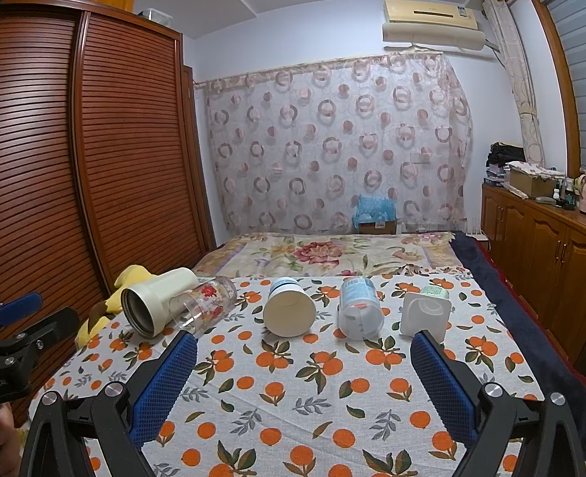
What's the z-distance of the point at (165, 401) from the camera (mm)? 75mm
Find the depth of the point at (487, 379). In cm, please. 20.4cm
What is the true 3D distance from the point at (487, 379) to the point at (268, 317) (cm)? 28.8cm
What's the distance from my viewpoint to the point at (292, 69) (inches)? 77.3in
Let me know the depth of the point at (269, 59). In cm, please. 199.1cm
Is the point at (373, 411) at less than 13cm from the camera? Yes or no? No
